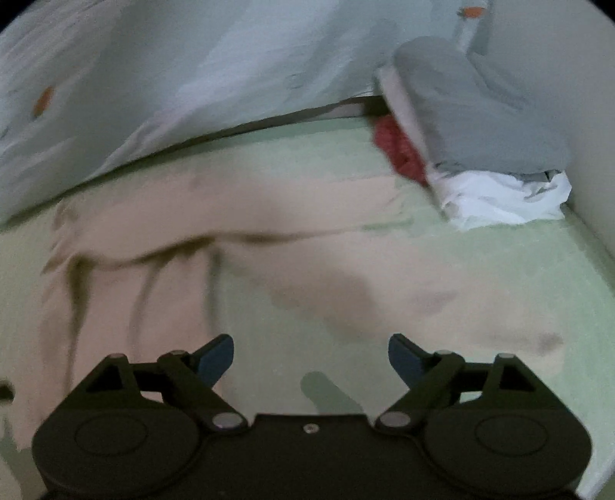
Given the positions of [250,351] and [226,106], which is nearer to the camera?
[250,351]

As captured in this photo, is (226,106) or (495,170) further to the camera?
(226,106)

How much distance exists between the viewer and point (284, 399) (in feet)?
0.63

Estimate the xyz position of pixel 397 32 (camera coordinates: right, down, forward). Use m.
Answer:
(0.144, -0.400, 0.352)

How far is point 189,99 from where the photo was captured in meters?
0.36

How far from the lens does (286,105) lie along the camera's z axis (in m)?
0.42

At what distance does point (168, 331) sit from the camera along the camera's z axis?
0.23 meters

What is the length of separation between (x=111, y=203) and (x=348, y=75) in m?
0.45

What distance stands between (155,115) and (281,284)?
0.36 meters

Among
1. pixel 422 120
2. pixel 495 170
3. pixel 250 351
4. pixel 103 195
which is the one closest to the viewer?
pixel 250 351

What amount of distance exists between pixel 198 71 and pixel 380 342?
437 mm

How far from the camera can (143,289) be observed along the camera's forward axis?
257mm

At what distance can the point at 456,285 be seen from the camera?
9.97 inches

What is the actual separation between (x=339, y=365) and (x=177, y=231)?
0.24m

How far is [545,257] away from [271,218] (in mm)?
348

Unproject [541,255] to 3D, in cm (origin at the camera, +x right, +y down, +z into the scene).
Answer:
(28.6, -1.2, 27.5)

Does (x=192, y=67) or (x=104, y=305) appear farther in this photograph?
(x=192, y=67)

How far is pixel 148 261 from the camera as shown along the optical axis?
28.2 cm

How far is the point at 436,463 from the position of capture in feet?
0.13

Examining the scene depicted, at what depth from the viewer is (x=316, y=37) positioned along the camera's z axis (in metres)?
0.34

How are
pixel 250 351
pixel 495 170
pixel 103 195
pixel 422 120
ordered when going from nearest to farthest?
pixel 250 351 < pixel 495 170 < pixel 422 120 < pixel 103 195

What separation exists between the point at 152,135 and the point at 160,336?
0.35 m

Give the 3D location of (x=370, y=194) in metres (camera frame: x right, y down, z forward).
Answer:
(0.072, -0.089, 0.349)
